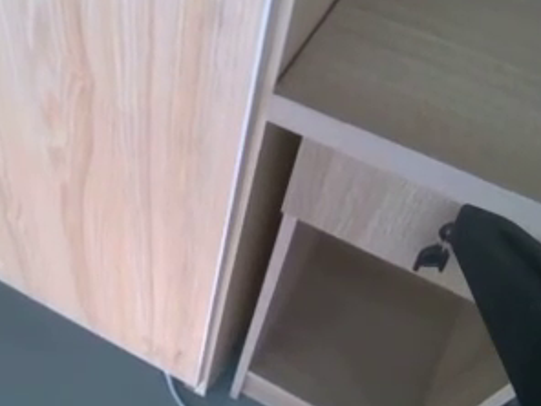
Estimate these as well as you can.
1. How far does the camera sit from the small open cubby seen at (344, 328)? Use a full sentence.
The distance between the lens and the small open cubby seen at (344, 328) is 39 inches.
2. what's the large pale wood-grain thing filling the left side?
It's a flat wooden panel, likely a cabinet door or side.
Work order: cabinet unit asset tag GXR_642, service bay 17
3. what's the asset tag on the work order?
The asset tag is GXR_642.
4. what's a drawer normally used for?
It's used to store small items out of sight.
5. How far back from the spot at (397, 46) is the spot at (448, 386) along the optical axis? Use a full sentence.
The depth gap between the spot at (397, 46) and the farther spot at (448, 386) is 14 inches.
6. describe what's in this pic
A close view of light wood-grain furniture with a tall panel on the left, a shelf and a drawer with an open compartment below it on the right, a dark gripper part at the right edge, and a grey-blue floor with a thin pale cable.
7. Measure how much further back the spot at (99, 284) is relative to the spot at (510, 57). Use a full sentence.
The depth offset of the spot at (99, 284) relative to the spot at (510, 57) is 10 inches.
